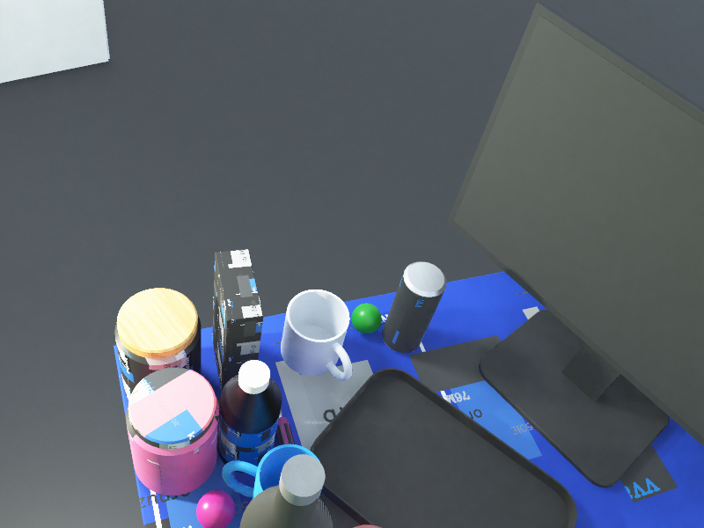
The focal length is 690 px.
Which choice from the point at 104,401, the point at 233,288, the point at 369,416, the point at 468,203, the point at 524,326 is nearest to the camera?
the point at 233,288

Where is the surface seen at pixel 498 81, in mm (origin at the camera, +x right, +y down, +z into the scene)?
(554, -691, 2620)

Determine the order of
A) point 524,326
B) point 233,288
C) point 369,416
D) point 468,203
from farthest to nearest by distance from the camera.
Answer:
1. point 524,326
2. point 468,203
3. point 369,416
4. point 233,288

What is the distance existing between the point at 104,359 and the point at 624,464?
120.0 centimetres

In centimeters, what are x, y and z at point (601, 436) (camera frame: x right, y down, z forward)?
(31.3, 21.7, 87.0)

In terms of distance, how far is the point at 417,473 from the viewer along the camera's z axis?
80.5 cm

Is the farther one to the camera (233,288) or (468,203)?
(468,203)

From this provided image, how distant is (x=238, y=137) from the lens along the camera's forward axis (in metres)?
2.181

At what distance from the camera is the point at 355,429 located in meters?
0.826

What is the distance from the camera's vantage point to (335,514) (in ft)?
2.501

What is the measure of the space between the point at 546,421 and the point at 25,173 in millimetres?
1639

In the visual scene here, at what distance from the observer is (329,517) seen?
56.6 cm

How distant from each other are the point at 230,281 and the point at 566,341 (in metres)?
0.492

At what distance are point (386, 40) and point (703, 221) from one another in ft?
7.117

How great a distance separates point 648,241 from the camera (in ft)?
2.361

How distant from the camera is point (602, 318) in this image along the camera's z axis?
0.813 metres

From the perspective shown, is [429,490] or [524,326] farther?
[524,326]

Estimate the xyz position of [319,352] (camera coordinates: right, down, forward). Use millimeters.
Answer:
(-38, 105, 823)

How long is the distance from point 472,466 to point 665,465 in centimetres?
25.7

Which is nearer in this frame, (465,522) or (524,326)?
(465,522)

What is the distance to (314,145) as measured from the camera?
221.8 cm

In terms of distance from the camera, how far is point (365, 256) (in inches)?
77.27

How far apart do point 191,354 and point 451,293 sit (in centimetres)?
40.6
